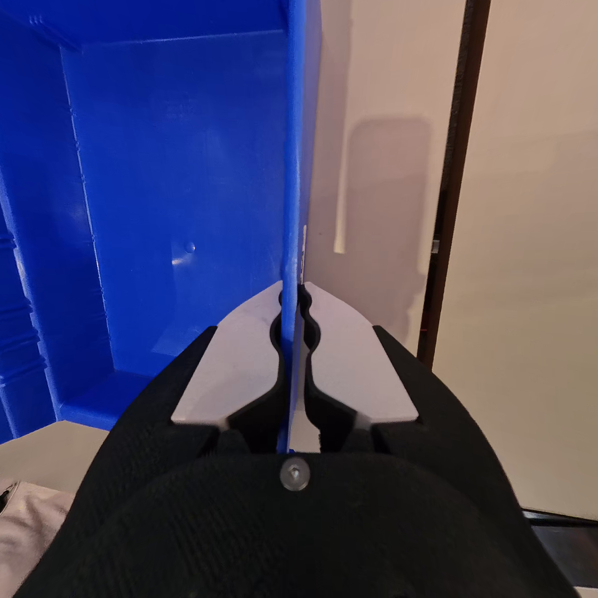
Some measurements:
1. is pixel (489, 164) more distant from the lens than pixel (51, 395)
no
2. Camera distance of pixel (345, 35)? Roughly is fine.
around 14 centimeters
3. Need depth of pixel (449, 154) from the camera. Roughly is fine.
around 18 centimeters
4. Compute the depth of pixel (326, 173) in camera coordinates. Roughly is fine.
around 17 centimeters
5. How far apart are pixel (449, 154) and pixel (101, 197) in real space, point to point? Roughly is fine.
around 27 centimeters
6. Tell me how far into the scene pixel (12, 367) sits, measured from the camera. Roughly is fine.
around 18 centimeters
7. Estimate the distance between the camera and pixel (101, 197). Roughly is fine.
around 20 centimeters
